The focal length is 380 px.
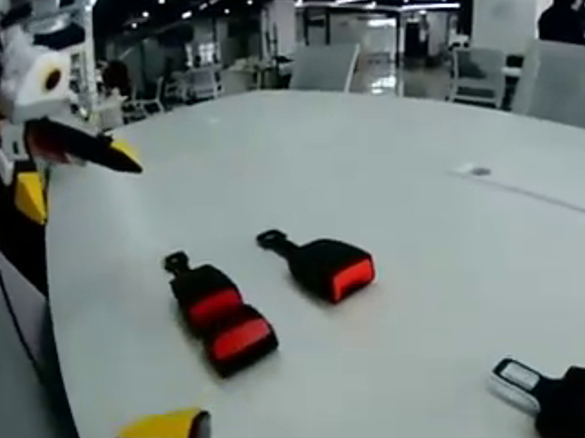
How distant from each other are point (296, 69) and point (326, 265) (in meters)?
1.83

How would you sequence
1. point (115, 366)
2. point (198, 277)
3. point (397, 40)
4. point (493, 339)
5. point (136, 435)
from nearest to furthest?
point (136, 435), point (493, 339), point (115, 366), point (198, 277), point (397, 40)

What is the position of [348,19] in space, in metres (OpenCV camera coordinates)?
(0.773, -3.579, 6.158)

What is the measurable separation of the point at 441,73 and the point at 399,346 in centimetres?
592.1

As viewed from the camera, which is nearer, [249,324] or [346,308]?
[249,324]

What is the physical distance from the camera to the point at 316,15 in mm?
6177

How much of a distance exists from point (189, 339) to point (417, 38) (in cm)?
660.3

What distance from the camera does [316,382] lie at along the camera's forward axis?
0.24m

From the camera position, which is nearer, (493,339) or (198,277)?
(493,339)

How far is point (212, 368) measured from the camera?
26.8 cm

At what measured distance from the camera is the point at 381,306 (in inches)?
12.03

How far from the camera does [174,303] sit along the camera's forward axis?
350mm

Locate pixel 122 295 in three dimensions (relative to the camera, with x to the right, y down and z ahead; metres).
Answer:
(-0.184, 0.074, 0.372)

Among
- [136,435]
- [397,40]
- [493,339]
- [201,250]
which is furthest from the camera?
[397,40]

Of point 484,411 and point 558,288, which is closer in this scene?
point 484,411

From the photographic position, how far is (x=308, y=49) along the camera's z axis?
1902 millimetres

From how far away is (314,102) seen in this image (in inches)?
52.95

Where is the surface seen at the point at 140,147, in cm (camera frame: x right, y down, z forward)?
(-45.7, -20.9, 105.4)

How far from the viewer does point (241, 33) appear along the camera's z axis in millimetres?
6444

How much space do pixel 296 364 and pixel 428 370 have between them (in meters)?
0.09

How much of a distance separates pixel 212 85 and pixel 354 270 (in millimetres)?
5622

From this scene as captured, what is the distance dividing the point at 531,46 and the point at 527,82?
0.13 meters

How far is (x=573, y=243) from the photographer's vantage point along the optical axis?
34.7 centimetres
